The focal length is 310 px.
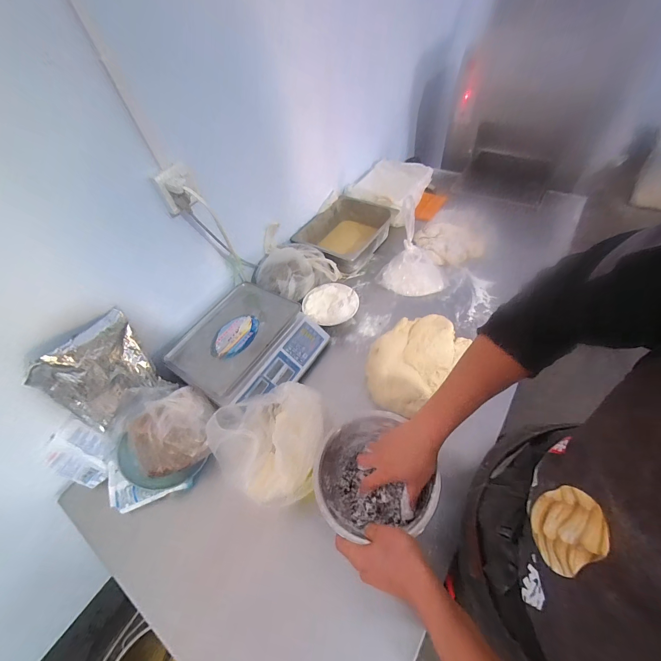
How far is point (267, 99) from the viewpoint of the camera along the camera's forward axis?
1.115 metres

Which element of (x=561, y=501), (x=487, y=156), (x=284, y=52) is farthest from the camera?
(x=487, y=156)

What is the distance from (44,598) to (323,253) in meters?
1.498

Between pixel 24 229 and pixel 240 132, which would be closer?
pixel 24 229

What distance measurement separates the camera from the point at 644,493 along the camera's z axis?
205 millimetres

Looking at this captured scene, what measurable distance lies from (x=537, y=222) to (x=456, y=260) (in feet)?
1.232

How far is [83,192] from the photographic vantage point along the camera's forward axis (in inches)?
29.19

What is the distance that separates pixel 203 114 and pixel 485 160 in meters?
1.230

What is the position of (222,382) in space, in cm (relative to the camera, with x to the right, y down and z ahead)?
(-27.0, 13.0, 77.9)

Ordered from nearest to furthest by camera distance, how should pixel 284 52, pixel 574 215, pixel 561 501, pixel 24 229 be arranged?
pixel 561 501 < pixel 24 229 < pixel 284 52 < pixel 574 215

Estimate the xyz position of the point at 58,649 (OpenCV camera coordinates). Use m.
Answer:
(-0.928, 1.088, 1.063)

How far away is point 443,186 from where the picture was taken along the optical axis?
4.419ft

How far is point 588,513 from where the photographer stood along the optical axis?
27.5 centimetres

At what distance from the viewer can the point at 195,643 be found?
58.1cm

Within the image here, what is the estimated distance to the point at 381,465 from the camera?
0.519 m

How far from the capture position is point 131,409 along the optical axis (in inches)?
29.35

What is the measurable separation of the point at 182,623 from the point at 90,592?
0.873 meters

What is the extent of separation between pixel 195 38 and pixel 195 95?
0.260 m

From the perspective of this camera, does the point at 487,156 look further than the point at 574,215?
Yes

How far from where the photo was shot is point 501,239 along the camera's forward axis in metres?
1.134

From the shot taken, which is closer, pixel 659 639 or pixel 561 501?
pixel 659 639

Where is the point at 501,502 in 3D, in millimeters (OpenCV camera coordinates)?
(230, 230, 419)

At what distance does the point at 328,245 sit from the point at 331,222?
0.087 m
